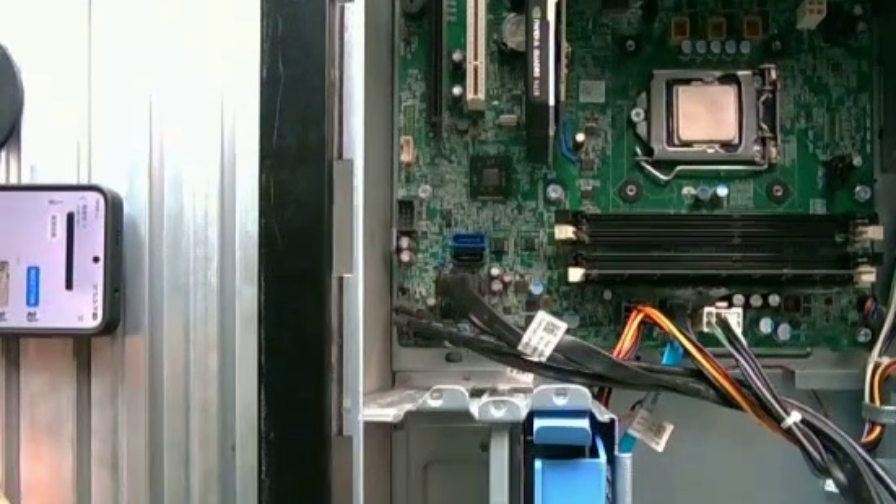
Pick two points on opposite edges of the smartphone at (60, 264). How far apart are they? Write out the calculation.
Physical size ≈ 7.8 cm
Edge pixels: (60, 186), (60, 334)
Size in the image = 334 − 186 = 148 px
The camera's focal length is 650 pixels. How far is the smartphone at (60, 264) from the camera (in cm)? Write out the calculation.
Depth = focal length × physical size / size in the image = 650 × 7.8 / 148 = 34.3 cm
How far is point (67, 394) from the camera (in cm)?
34.6
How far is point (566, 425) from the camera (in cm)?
18.2
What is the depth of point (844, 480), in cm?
26.2
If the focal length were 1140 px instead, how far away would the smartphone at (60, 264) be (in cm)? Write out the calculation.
Depth = focal length × physical size / size in the image = 1140 × 7.8 / 148 = 60.1 cm
